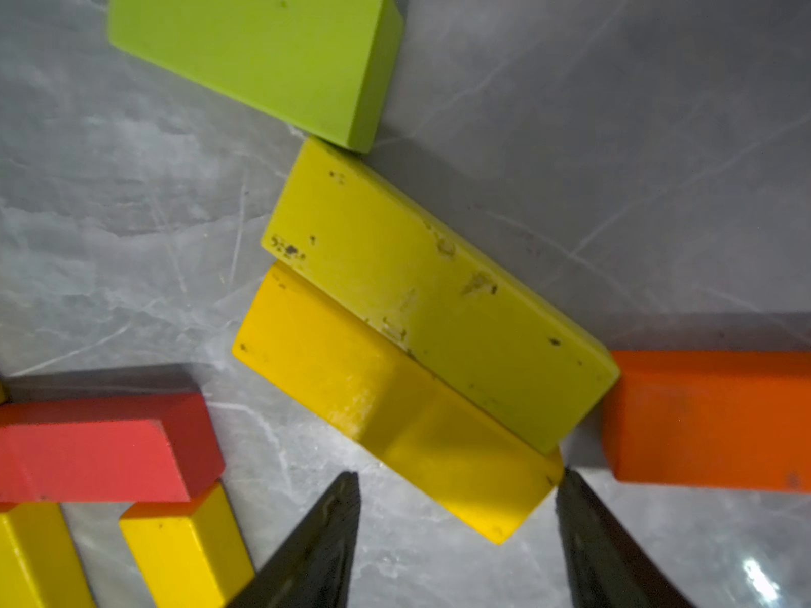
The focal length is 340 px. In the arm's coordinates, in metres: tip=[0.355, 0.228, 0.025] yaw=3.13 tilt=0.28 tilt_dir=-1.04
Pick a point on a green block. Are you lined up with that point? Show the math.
Green block: pixel (299, 58)
Going straight down, the gripper lands at: (444, 493)
Error right in the image: about -0.032 m
Error up in the image: about 0.102 m
Image right, in the arm's axes = (cos(yaw), sin(yaw)) = (cos(3.13), sin(3.13)) = (-1.000, 0.012)
Image up, in the arm's axes = (-sin(yaw), cos(yaw)) = (-0.012, -1.000)
Move = error right * image right + error up * image up = -0.032 * (-1.000, 0.012) + 0.102 * (-0.012, -1.000) = (0.031, -0.102) m
Target = tip + move = (0.355, 0.228) + (0.031, -0.102) = (0.386, 0.126) m
Distance to move = sqrt(0.031^2 + (-0.102)^2) = 0.107 m
Lined up (within 0.02 m)? 0.107 >= 0.02, so no
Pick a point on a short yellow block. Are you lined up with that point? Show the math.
Short yellow block: pixel (184, 539)
Going straight down, the gripper lands at: (444, 493)
Error right in the image: about -0.088 m
Error up in the image: about -0.028 m
Image right, in the arm's axes = (cos(yaw), sin(yaw)) = (cos(3.13), sin(3.13)) = (-1.000, 0.012)
Image up, in the arm's axes = (-sin(yaw), cos(yaw)) = (-0.012, -1.000)
Move = error right * image right + error up * image up = -0.088 * (-1.000, 0.012) + (-0.028) * (-0.012, -1.000) = (0.088, 0.027) m
Target = tip + move = (0.355, 0.228) + (0.088, 0.027) = (0.443, 0.255) m
Distance to move = sqrt(0.088^2 + 0.027^2) = 0.092 m
Lined up (within 0.02 m)? 0.092 >= 0.02, so no
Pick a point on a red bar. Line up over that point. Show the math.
Red bar: pixel (116, 448)
Going straight down, the gripper lands at: (444, 493)
Error right in the image: about -0.105 m
Error up in the image: about 0.004 m
Image right, in the arm's axes = (cos(yaw), sin(yaw)) = (cos(3.13), sin(3.13)) = (-1.000, 0.012)
Image up, in the arm's axes = (-sin(yaw), cos(yaw)) = (-0.012, -1.000)
Move = error right * image right + error up * image up = -0.105 * (-1.000, 0.012) + 0.004 * (-0.012, -1.000) = (0.105, -0.005) m
Target = tip + move = (0.355, 0.228) + (0.105, -0.005) = (0.460, 0.223) m
Distance to move = sqrt(0.105^2 + (-0.005)^2) = 0.105 m
Lined up before the move (within 0.02 m)? 0.105 >= 0.02, so no
